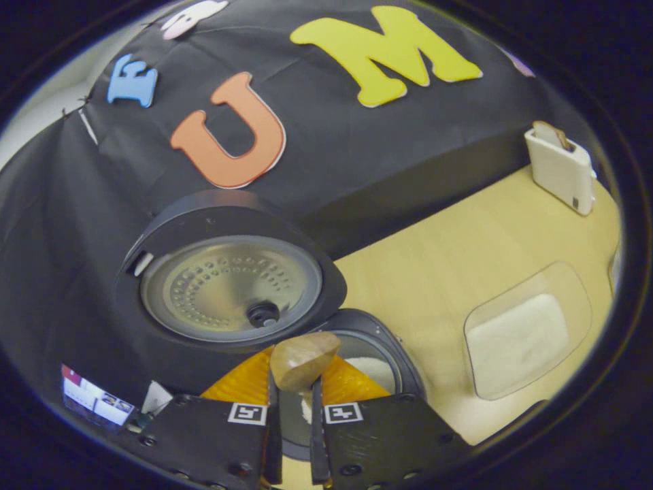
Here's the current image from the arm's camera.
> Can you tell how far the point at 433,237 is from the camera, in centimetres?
52.5 centimetres.
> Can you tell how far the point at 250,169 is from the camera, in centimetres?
51.8 centimetres.
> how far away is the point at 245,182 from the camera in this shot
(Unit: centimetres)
54.2 centimetres.
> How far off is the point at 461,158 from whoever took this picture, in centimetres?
44.6 centimetres.
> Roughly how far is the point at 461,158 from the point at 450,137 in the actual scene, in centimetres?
7.0 centimetres.
